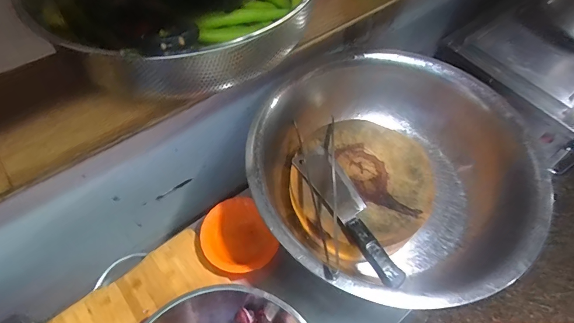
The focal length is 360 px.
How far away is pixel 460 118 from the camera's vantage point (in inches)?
33.18

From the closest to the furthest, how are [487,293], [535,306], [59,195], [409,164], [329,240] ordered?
[487,293], [329,240], [409,164], [59,195], [535,306]

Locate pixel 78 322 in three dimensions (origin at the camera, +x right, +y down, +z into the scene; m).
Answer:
(-0.365, 0.283, 0.645)

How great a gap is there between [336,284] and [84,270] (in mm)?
722

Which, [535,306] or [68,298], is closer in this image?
[68,298]

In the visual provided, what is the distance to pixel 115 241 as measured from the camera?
0.94 meters

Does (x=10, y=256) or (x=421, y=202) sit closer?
(x=421, y=202)

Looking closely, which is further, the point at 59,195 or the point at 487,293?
the point at 59,195

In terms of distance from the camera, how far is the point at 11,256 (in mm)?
881

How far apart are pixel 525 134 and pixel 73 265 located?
111.1 centimetres

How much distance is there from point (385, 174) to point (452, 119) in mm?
238

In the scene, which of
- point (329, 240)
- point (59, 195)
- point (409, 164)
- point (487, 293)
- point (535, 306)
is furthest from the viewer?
point (535, 306)

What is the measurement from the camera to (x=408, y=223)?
0.70 meters

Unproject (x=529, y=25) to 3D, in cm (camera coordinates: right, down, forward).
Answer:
(56.8, -31.8, 83.2)

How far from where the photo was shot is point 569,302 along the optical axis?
5.197 ft

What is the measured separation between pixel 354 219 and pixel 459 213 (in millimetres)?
286

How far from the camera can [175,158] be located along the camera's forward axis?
0.90 m

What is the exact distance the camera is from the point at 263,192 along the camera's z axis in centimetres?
65.6

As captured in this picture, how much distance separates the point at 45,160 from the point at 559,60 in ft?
3.33

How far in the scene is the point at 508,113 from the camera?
773 millimetres

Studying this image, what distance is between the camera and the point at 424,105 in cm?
88.5

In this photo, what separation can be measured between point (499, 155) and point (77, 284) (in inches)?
42.25

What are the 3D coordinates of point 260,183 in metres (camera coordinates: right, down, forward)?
(-0.048, 0.040, 0.660)
